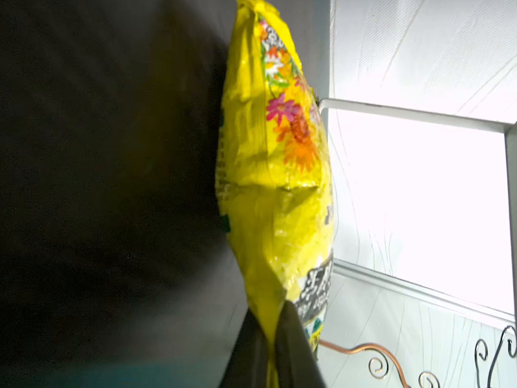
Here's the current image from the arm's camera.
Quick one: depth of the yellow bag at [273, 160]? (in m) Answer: 0.080
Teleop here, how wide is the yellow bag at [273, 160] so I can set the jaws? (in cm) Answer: 3.6
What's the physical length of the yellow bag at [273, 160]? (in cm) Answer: 8.9
